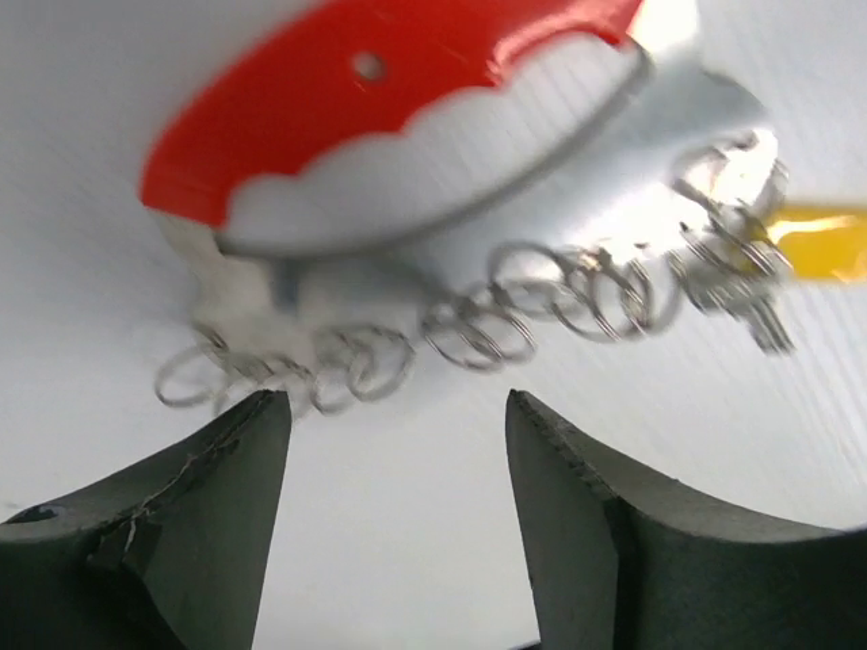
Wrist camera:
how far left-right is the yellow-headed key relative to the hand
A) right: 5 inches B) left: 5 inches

A)

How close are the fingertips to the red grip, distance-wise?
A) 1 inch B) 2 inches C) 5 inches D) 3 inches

D)

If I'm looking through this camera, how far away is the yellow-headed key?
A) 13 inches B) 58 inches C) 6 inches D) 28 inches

C)

